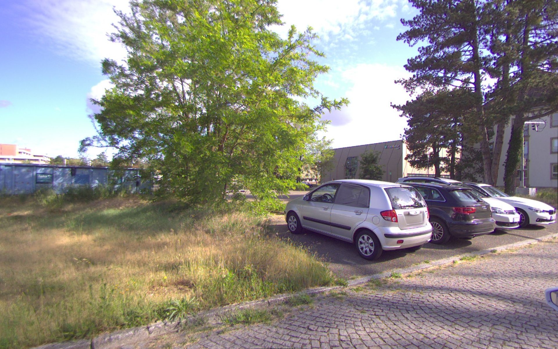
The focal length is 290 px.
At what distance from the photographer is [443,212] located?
6.86m

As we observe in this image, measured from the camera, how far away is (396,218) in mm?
5407

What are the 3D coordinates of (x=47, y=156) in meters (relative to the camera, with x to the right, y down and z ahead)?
(-12.77, -1.04, 15.66)

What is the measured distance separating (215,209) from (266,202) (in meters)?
3.24

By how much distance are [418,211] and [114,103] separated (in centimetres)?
935

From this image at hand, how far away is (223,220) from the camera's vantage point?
7912 mm

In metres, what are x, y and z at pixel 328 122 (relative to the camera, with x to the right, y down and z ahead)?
(1.99, -2.21, 12.03)

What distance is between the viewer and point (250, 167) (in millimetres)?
10256

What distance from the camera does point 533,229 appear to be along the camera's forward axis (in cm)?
928

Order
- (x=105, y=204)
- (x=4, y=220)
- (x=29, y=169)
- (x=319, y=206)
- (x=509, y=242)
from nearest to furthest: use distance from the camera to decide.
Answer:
(x=319, y=206) < (x=509, y=242) < (x=4, y=220) < (x=105, y=204) < (x=29, y=169)

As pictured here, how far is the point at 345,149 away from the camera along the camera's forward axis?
2950 inches

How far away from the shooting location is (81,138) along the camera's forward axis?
11.0 meters

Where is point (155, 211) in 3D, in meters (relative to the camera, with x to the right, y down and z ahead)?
(-3.98, 1.06, 9.04)

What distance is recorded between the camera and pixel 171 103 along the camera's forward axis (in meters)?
11.4

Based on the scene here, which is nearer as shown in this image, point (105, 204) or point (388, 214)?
point (388, 214)

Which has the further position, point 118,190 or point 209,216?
point 118,190

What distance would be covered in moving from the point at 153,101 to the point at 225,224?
4.64m

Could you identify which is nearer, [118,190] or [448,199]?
[448,199]

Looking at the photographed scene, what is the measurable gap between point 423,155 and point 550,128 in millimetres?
16339

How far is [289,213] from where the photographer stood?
7.66m

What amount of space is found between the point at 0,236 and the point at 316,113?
8.89 m

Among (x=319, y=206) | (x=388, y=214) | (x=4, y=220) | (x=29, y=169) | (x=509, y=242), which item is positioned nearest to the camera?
(x=388, y=214)

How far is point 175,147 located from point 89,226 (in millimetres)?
2971
